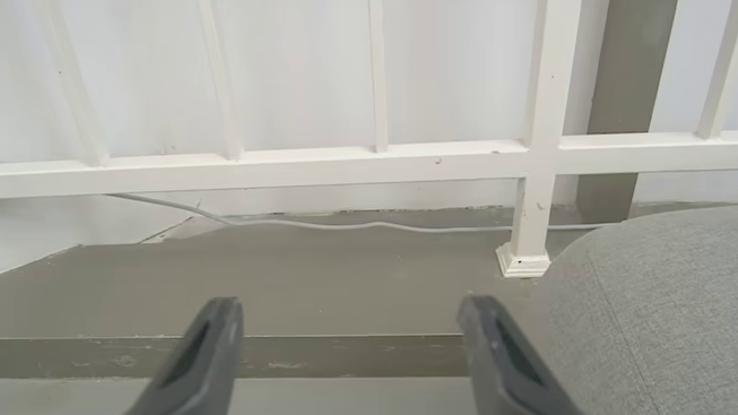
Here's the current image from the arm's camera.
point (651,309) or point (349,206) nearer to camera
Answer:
Point (651,309)
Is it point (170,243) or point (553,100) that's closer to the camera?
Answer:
Point (553,100)
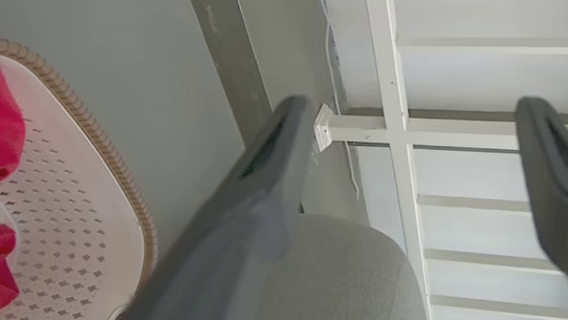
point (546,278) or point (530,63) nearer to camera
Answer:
Point (530,63)
